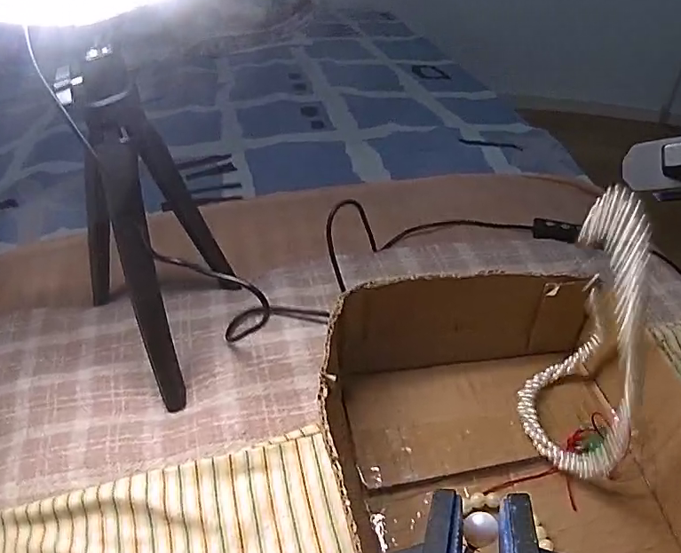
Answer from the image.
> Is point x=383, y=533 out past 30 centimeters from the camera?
No
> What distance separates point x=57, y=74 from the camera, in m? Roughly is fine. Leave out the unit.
0.25
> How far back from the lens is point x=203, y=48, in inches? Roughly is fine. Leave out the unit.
38
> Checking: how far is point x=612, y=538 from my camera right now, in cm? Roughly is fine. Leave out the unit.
23
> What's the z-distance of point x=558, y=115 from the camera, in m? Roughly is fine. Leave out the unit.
1.70
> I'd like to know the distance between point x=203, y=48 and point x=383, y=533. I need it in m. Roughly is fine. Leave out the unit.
0.95
